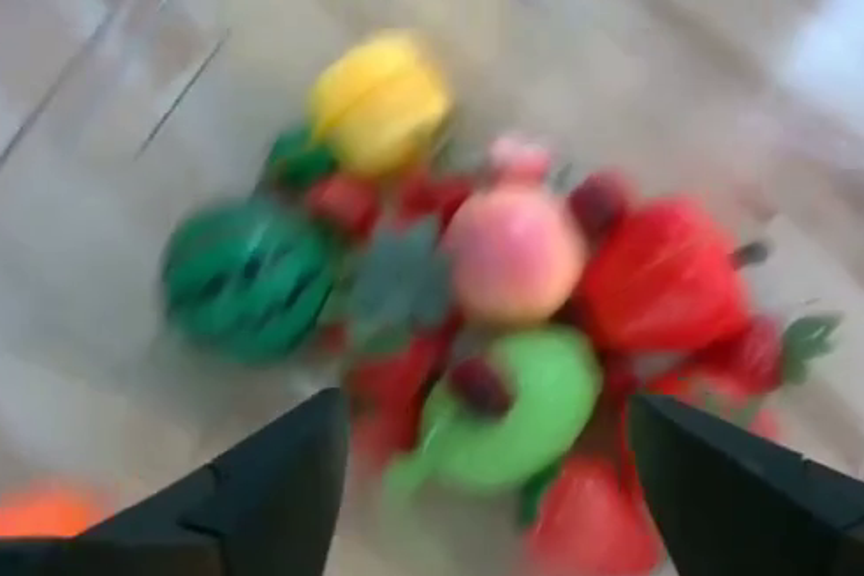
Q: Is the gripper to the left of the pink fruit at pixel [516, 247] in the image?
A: Yes
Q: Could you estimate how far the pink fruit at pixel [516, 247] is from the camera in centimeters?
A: 20.9
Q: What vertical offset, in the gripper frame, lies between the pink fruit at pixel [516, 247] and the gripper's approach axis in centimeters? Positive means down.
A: -0.5
